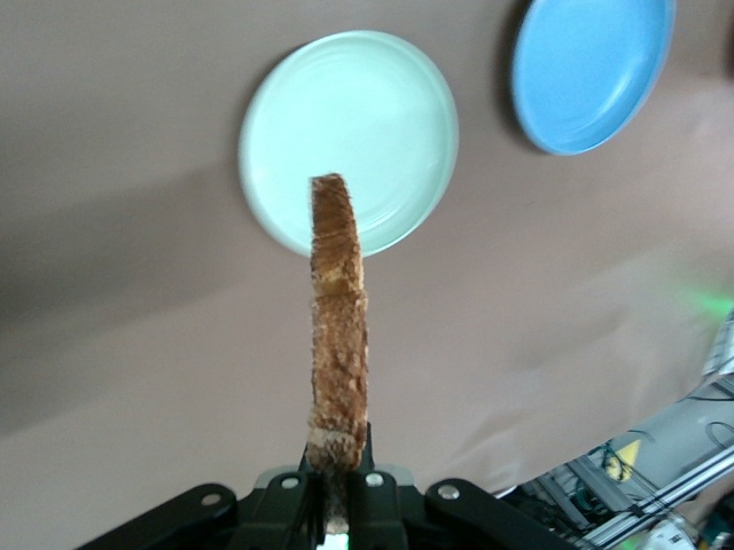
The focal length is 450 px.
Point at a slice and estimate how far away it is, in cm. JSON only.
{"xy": [337, 309], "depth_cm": 12.4}
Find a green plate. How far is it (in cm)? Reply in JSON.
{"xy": [390, 103], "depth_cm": 40.2}
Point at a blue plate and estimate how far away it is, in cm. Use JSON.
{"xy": [593, 69], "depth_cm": 47.2}
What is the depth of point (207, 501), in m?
0.107
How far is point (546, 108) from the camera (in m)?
0.468
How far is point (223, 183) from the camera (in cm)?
38.2
